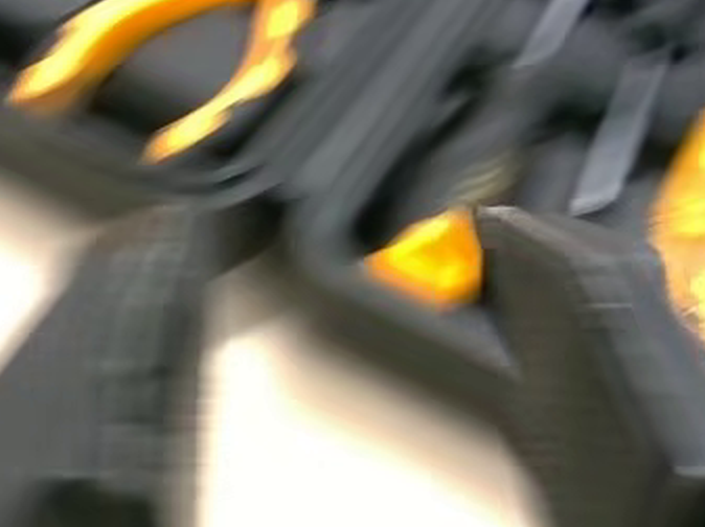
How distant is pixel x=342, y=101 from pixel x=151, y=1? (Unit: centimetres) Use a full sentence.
Pixel x=342, y=101 lies at a distance from pixel x=151, y=1 of about 6.8cm.

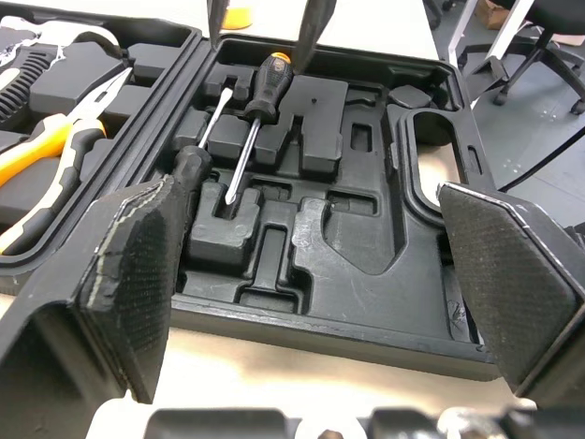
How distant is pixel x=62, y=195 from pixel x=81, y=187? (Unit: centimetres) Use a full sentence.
Pixel x=62, y=195 lies at a distance from pixel x=81, y=187 of about 1.0cm.

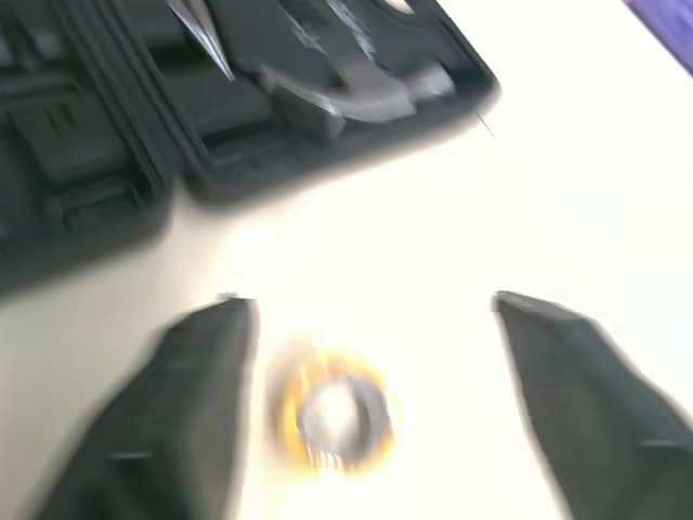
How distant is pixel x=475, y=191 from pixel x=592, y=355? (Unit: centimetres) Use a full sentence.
Pixel x=475, y=191 lies at a distance from pixel x=592, y=355 of about 18.3cm.

